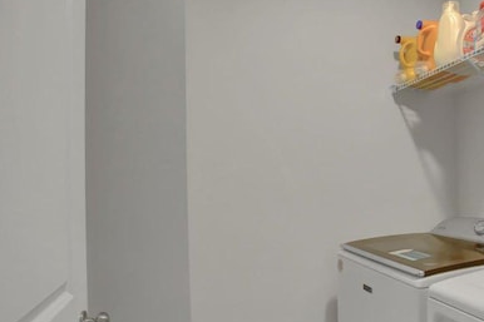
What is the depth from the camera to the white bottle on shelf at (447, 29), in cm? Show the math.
Edge pixels: (453, 0), (446, 64)
Physical span parallel to the image plane ~ 30.7 cm
Span in pixels = sqrt((453 - 446)**2 + (64 - 0)**2) = 64 px
Focal length ~ 370 px
Distance from the camera = focal length * physical span / span in pixels = 370 * 30.7 / 64 = 177.5 cm
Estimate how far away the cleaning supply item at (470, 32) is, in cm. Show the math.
Edge pixels: (472, 11), (467, 54)
Physical span parallel to the image plane ~ 19.0 cm
Span in pixels = sqrt((472 - 467)**2 + (54 - 11)**2) = 43 px
Distance from the camera = focal length * physical span / span in pixels = 370 * 19.0 / 43 = 163.5 cm
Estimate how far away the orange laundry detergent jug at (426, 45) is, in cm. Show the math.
Edge pixels: (427, 20), (427, 71)
Physical span parallel to the image plane ~ 26.6 cm
Span in pixels = 71 - 20 = 51 px
Distance from the camera = focal length * physical span / span in pixels = 370 * 26.6 / 51 = 193.0 cm
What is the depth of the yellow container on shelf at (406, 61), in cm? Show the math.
Edge pixels: (405, 35), (408, 81)
Physical span parallel to the image plane ~ 25.6 cm
Span in pixels = sqrt((408 - 405)**2 + (81 - 35)**2) = 46 px
Distance from the camera = focal length * physical span / span in pixels = 370 * 25.6 / 46 = 205.9 cm
